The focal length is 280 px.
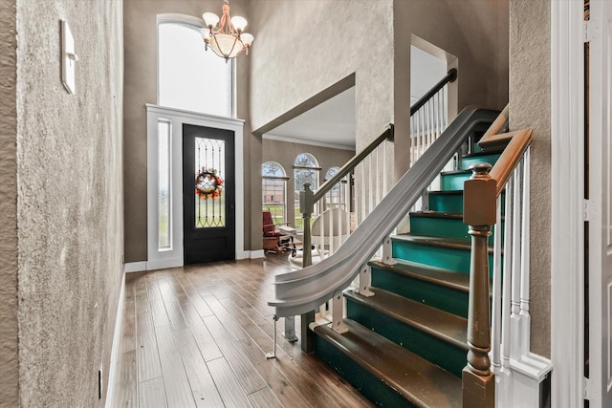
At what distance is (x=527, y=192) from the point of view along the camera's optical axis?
1270 mm

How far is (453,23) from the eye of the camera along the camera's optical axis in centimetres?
314

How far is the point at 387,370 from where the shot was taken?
5.11ft

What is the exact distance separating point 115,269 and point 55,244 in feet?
7.00

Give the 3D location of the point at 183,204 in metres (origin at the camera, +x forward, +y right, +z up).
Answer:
(4.86, -2.11, 0.00)

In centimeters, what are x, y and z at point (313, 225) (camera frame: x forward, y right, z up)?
(262, 7, -20)

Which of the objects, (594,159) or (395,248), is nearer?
(594,159)

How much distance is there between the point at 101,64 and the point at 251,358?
6.68ft

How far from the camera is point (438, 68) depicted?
458 centimetres

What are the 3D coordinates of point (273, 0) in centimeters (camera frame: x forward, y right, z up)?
(471, -53, 339)

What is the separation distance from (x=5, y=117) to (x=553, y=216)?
5.51ft

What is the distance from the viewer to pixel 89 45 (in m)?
1.07

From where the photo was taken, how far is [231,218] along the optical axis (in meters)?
5.42

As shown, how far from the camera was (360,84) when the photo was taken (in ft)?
9.65

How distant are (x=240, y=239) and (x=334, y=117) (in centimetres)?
350

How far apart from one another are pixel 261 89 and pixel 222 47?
169 cm

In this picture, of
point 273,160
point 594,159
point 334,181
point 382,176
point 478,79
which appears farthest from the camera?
point 273,160

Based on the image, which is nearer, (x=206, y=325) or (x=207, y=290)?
(x=206, y=325)

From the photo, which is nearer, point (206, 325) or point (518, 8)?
point (518, 8)

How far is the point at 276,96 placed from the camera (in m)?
4.66

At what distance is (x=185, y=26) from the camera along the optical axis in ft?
16.9

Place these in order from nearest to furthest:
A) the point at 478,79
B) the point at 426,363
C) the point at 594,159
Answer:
the point at 594,159
the point at 426,363
the point at 478,79

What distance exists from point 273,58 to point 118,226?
3.54m
